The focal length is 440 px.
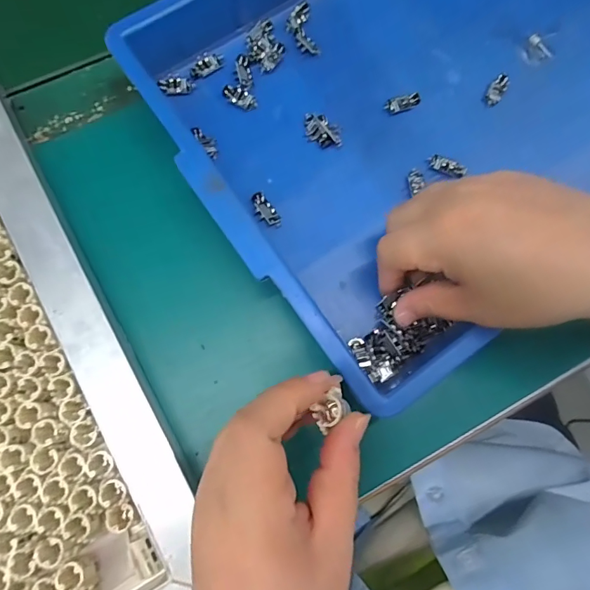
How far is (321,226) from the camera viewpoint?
292mm

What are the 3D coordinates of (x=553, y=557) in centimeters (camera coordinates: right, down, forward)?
(11.6, 11.8, 19.8)

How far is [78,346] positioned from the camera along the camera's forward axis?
259 millimetres

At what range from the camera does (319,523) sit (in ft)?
0.578

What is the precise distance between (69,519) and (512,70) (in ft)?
1.322

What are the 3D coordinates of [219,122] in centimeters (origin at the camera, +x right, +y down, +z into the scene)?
(-5.3, -12.1, 30.7)

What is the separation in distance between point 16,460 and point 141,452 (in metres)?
0.067

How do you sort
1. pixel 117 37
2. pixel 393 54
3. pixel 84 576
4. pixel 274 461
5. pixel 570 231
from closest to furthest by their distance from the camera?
pixel 274 461 → pixel 570 231 → pixel 84 576 → pixel 117 37 → pixel 393 54

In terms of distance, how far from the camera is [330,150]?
30.3 cm

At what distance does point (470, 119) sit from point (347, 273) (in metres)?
0.144

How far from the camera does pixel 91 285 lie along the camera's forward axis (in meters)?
0.269

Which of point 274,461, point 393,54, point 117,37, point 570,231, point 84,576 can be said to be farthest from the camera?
point 393,54

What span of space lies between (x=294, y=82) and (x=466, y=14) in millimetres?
151

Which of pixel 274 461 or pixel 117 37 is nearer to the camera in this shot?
pixel 274 461

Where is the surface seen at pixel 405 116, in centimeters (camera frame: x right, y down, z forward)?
(7.8, -12.6, 30.7)

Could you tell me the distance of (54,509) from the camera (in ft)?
0.785

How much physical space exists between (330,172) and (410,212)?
0.087 metres

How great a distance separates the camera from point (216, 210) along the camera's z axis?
24.7 cm

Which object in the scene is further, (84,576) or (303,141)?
(303,141)

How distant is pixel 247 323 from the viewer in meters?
0.285

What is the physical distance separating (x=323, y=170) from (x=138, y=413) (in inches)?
7.59

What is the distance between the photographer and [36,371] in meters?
0.256

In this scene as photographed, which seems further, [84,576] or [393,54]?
[393,54]
